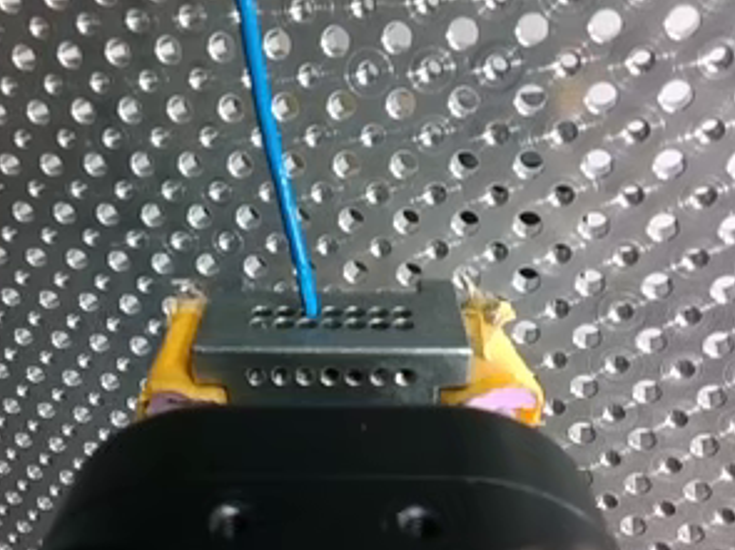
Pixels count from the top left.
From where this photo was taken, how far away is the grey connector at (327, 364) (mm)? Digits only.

116

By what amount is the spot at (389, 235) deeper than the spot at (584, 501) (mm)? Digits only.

181

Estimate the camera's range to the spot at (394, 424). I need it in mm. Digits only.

85

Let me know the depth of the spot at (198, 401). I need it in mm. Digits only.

116

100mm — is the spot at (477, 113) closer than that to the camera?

no

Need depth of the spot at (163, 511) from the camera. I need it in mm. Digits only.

72

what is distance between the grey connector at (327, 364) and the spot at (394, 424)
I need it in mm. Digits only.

32

